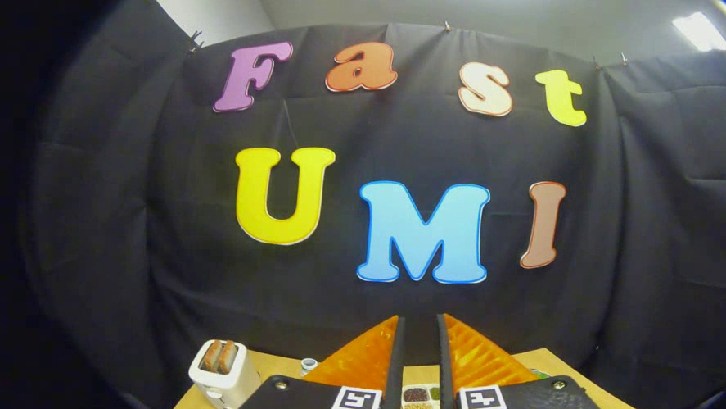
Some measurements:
Q1. Could you estimate how far the point at [484, 324] is from the camera?
A1. About 25.8 inches

Q2. how far away is the point at [333, 343] from the camera in this shot
A2. About 26.3 inches

Q3. Could you work out the distance between the point at [308, 115] and the point at [272, 224]?
A3. About 12.8 inches

